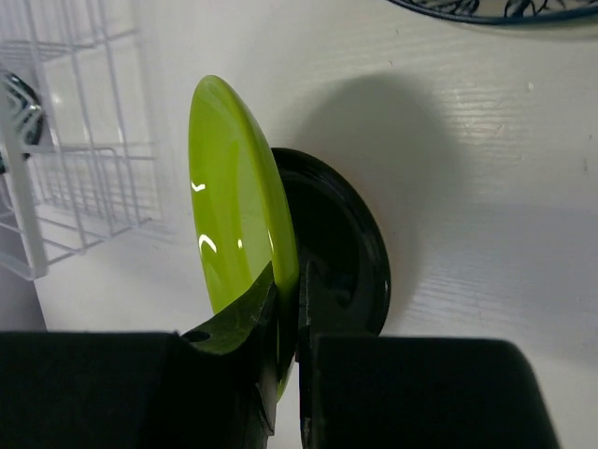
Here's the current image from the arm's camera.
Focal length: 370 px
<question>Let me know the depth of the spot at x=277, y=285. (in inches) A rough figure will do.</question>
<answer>5 inches.</answer>
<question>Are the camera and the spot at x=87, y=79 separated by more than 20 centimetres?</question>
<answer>Yes.</answer>
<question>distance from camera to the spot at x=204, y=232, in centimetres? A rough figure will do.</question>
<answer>24 centimetres.</answer>
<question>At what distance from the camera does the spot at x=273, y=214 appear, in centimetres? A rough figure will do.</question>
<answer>12 centimetres.</answer>
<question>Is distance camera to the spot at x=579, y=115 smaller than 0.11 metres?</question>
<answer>No.</answer>
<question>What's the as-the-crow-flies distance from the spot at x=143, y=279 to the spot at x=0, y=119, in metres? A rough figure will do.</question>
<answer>0.22 metres.</answer>
